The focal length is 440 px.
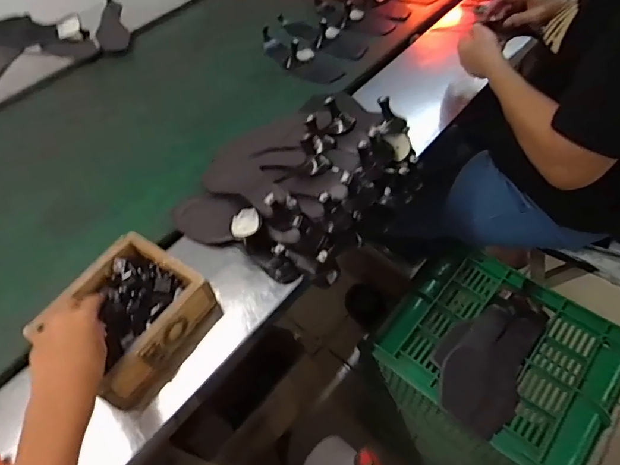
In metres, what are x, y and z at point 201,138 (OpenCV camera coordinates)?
(-0.197, -0.172, 0.797)

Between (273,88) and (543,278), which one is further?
(543,278)

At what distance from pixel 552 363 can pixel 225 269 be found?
1.869ft

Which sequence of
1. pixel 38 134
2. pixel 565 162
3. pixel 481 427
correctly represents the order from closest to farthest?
pixel 565 162, pixel 481 427, pixel 38 134

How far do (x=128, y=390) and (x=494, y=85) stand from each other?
705mm

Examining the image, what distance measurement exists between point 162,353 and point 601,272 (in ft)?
2.609

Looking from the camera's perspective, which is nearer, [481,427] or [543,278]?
[481,427]

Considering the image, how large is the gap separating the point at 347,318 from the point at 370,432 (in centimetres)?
37.9

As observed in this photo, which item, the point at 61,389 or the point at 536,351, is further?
the point at 536,351

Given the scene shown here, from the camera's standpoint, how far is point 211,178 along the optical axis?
726mm

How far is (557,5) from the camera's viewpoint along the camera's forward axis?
771mm

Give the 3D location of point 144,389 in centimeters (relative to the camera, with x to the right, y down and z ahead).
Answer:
(-20.1, 19.0, 53.0)

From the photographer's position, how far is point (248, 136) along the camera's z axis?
79.1 cm

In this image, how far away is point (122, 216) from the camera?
2.374 ft

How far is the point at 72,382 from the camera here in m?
0.410

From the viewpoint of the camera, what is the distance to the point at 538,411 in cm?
72.1

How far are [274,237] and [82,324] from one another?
27.0 centimetres

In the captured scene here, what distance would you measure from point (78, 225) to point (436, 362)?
654 mm

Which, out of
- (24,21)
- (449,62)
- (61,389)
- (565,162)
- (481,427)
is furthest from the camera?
(24,21)

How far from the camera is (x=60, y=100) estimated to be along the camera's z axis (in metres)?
0.877

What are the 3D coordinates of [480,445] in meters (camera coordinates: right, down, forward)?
(0.278, 0.348, 0.720)

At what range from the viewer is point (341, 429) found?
47.77 inches

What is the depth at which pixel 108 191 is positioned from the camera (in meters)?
0.746
